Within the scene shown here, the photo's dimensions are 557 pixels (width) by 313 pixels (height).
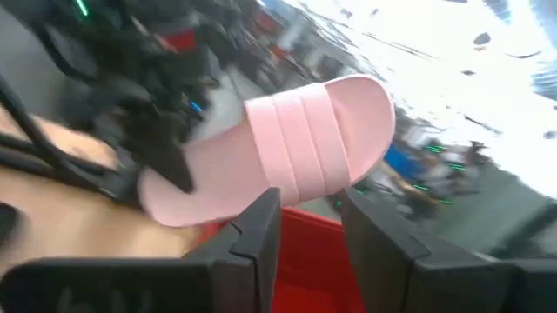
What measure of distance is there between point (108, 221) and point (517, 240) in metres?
4.78

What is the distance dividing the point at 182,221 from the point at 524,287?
0.29 metres

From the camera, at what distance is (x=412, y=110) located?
420.2 centimetres

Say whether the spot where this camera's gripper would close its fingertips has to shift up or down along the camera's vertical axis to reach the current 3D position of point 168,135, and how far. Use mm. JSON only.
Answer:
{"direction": "up", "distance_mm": 39}

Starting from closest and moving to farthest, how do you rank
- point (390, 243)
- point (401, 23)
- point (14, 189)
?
point (390, 243) < point (14, 189) < point (401, 23)

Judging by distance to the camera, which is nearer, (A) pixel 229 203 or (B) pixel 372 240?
(B) pixel 372 240

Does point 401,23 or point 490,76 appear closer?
point 490,76

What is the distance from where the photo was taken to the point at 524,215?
367.3cm

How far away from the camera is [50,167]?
1.802ft

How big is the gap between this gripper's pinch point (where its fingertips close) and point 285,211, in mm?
463

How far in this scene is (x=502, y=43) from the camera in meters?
3.64

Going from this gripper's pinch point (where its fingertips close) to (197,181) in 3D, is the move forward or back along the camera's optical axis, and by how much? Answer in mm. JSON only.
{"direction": "forward", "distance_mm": 185}

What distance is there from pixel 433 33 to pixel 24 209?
15.839 feet

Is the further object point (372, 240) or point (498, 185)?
point (498, 185)

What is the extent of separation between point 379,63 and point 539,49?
190.7 cm

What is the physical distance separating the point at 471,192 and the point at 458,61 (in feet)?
6.12

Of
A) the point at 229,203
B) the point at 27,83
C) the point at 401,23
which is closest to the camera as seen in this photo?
the point at 229,203

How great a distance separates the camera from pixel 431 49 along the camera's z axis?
4.06 meters

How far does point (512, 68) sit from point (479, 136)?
3.091 feet

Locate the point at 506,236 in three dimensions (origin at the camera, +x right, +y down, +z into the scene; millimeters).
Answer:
(3087, 1088, 3751)

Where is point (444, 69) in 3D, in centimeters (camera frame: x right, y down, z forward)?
(238.1, -122.6, 399.5)

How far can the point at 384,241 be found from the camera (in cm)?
6.9

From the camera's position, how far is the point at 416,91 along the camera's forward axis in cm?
418.7

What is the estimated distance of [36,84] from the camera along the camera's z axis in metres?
2.03

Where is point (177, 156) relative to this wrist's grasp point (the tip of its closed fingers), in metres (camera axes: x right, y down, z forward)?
(-0.112, -0.017, 0.176)

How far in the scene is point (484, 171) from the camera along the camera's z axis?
152.76 inches

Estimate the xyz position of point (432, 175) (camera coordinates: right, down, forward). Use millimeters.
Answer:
(2077, 264, 3749)
